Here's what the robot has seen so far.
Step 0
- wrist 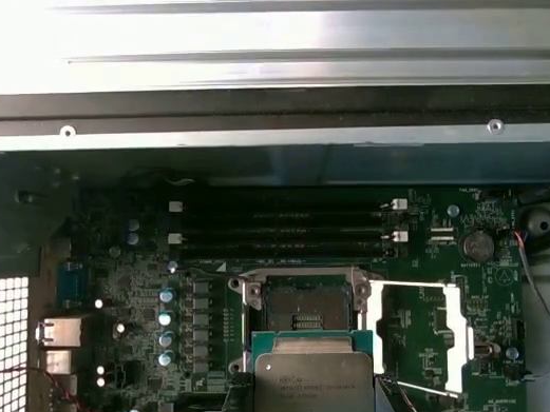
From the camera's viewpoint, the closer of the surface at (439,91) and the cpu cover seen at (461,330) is the surface at (439,91).
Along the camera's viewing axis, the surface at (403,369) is 26.5 cm out.
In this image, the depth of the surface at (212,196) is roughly 28.4 cm.
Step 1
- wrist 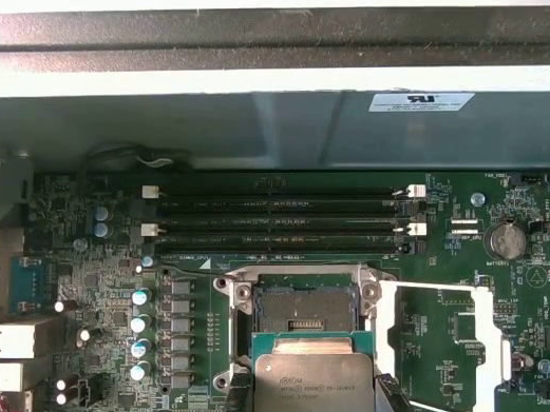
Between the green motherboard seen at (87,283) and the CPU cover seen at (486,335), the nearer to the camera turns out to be the CPU cover.
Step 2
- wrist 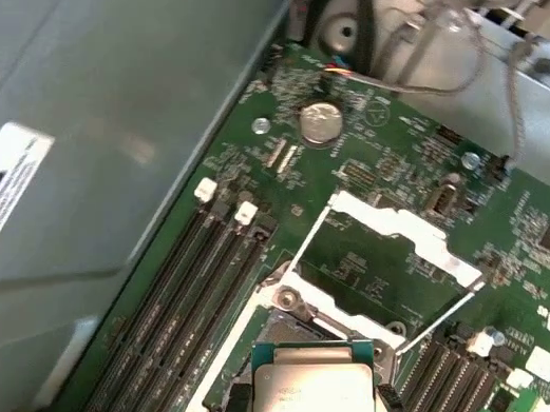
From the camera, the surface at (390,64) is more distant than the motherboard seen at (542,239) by 3.1 cm.
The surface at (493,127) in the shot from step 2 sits 21.1 cm from the camera.
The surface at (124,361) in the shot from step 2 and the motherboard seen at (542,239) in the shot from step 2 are 20.2 cm apart.
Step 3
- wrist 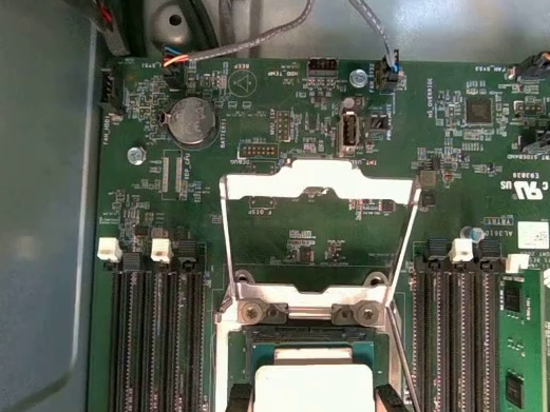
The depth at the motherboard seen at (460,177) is 17.5 cm.
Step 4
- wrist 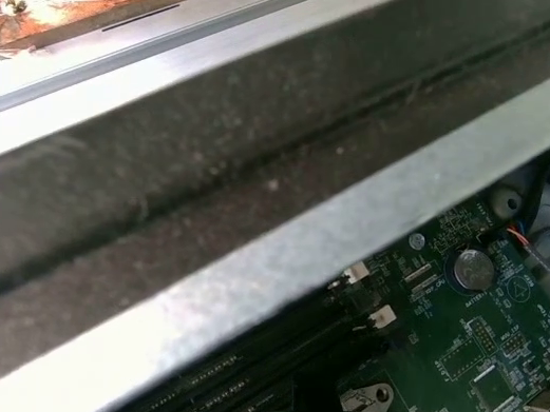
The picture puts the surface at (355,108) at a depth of 3.4 cm.
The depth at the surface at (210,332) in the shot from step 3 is 17.0 cm.
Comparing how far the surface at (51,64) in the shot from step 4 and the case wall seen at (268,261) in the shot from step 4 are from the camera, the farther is the surface at (51,64) in the shot from step 4.
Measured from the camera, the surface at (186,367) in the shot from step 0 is 27.1 cm away.
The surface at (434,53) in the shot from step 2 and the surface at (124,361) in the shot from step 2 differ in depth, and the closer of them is the surface at (124,361) in the shot from step 2.
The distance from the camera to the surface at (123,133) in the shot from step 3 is 18.3 cm.
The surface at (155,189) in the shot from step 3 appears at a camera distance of 17.9 cm.
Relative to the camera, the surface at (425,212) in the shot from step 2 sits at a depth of 19.3 cm.
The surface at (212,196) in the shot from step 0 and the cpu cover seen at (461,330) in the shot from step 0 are 17.3 cm apart.
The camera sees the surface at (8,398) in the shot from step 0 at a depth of 22.9 cm.
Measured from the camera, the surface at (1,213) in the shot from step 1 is 19.5 cm away.
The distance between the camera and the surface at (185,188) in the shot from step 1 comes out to 24.1 cm.
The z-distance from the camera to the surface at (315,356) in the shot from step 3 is 14.8 cm.
